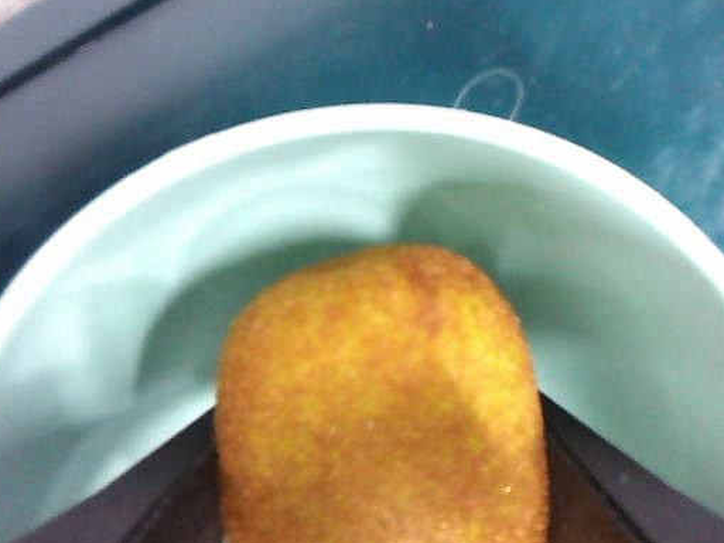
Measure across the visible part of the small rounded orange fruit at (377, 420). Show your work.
Real span ≈ 5.1 cm
Opposite edges: (215, 420), (542, 420)
Span in the image = 542 − 215 = 327 px
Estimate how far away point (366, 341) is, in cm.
9.2
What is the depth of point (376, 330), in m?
0.092
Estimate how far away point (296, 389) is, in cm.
9.5
